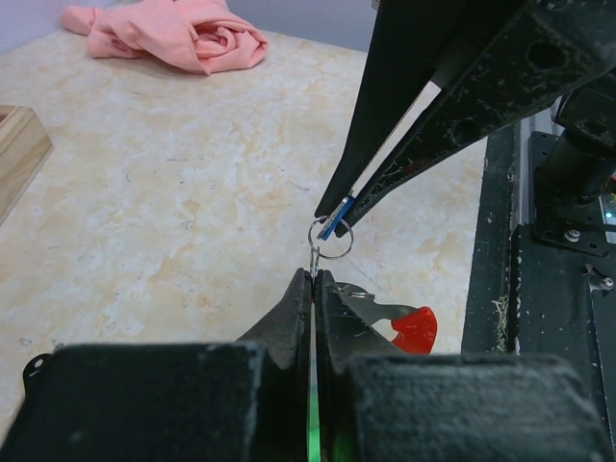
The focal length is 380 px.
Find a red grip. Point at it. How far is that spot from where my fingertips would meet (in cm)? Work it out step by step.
Where the fingertips would meet: at (315, 280), depth ≈ 14.9 cm
Red grip: at (418, 327), depth ≈ 17.4 cm
Forward = object depth - fingertip depth = 17.4 - 14.9 = 2.5 cm
Right of the fingertips ≈ 4.8 cm
Down from the fingertips ≈ 2.5 cm
Distance = √(forward² + right² + down²) = √(2.5² + 4.8² + 2.5²) = 6.0 cm
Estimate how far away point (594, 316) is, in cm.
31.6
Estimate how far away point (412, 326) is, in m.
0.174
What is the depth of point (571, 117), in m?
0.345
